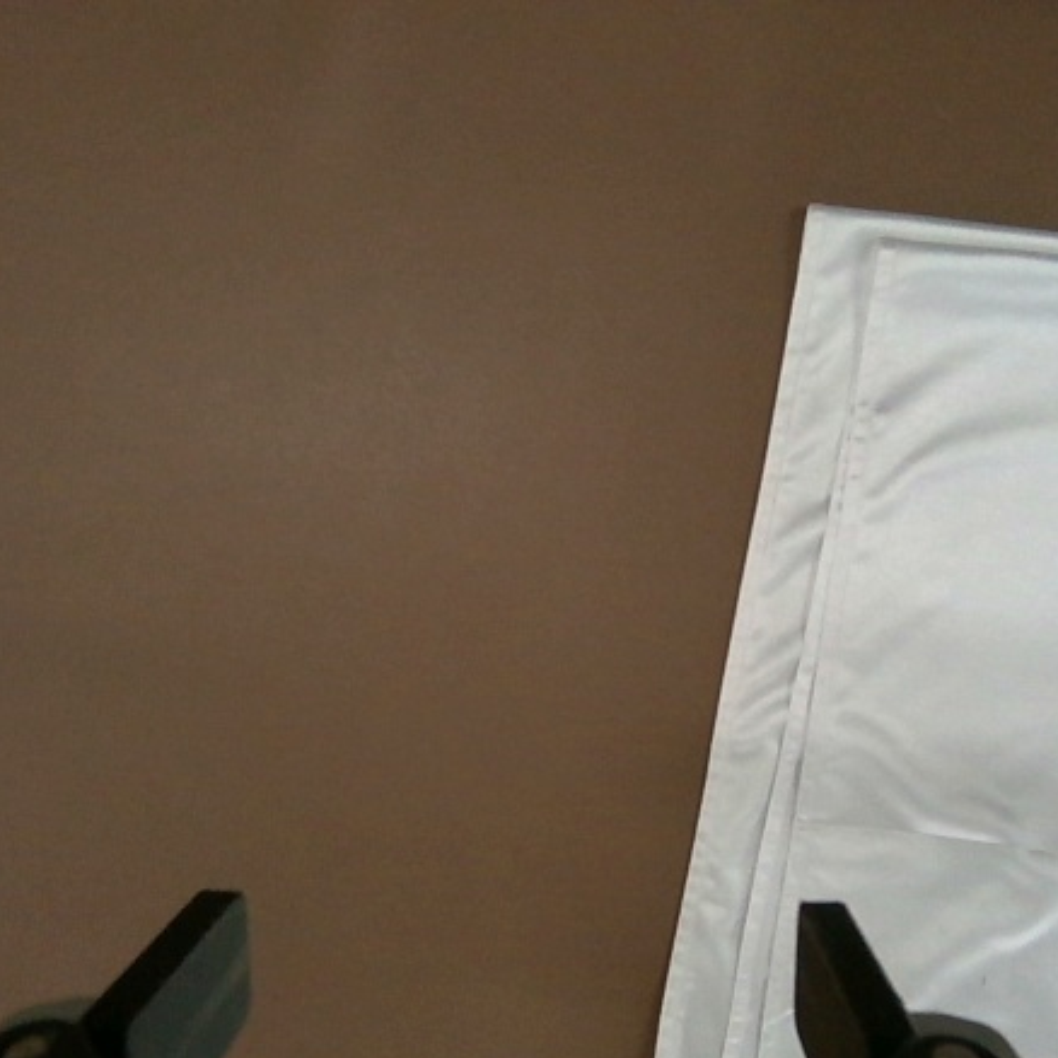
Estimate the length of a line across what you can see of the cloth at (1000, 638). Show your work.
True span: about 48.8 cm
Endpoints: (1000, 230), (1000, 1027)
Span in pixels = 1027 - 230 = 797 px
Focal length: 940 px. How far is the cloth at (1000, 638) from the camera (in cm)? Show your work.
Depth = focal length * true span / span in pixels = 940 * 48.8 / 797 = 57.6 cm
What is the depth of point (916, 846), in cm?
57.9
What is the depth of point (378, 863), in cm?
61.0
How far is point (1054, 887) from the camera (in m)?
0.575
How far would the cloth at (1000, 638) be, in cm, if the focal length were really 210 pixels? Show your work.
Depth = focal length * true span / span in pixels = 210 * 48.8 / 797 = 12.9 cm
